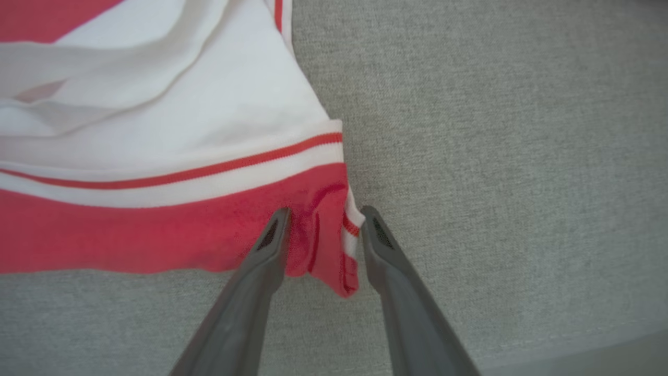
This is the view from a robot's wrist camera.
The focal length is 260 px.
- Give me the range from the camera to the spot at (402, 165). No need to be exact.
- ~11 cm.
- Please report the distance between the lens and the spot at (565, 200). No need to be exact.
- ~11 cm.
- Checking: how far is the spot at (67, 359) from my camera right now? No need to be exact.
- ~11 cm.
